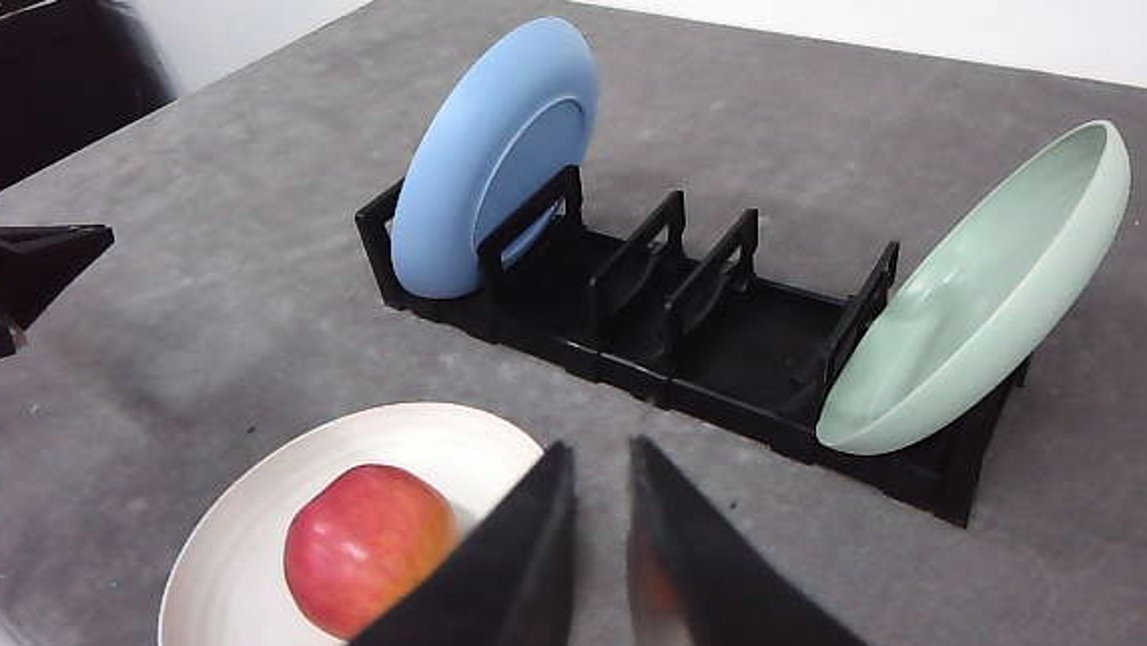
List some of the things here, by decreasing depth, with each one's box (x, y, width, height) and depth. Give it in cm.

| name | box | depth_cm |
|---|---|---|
| black dish rack | [355, 167, 676, 359] | 56.4 |
| blue plate | [391, 18, 207, 281] | 52.2 |
| light green plate | [816, 120, 315, 335] | 46.6 |
| red apple | [283, 463, 174, 177] | 40.4 |

